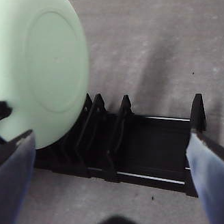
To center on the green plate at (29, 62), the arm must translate left.
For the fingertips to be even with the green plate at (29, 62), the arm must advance 204 mm.
